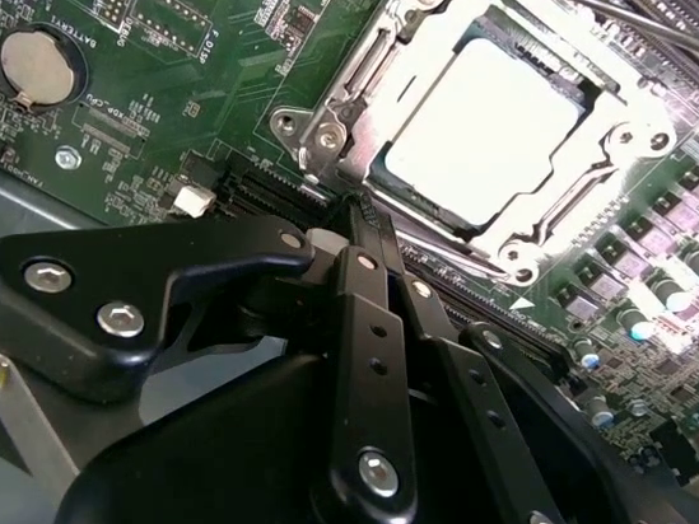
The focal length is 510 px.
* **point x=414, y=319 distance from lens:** 4 inches.
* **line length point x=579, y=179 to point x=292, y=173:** 3 inches.
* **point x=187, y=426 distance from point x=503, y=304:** 6 inches.
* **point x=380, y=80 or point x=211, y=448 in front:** Point x=211, y=448.
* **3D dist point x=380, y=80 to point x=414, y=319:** 3 inches.
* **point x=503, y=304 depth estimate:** 7 inches.
